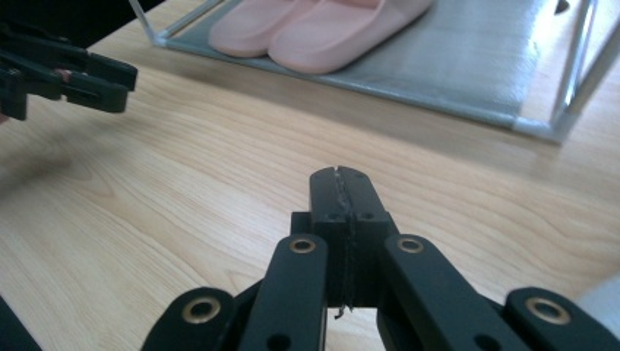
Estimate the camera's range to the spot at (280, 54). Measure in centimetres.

31.8

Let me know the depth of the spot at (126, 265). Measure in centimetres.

22.9

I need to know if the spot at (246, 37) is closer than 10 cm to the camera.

no

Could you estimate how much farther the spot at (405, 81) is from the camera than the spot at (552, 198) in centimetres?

9.4

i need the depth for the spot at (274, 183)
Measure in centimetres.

25.5

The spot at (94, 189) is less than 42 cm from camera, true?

yes

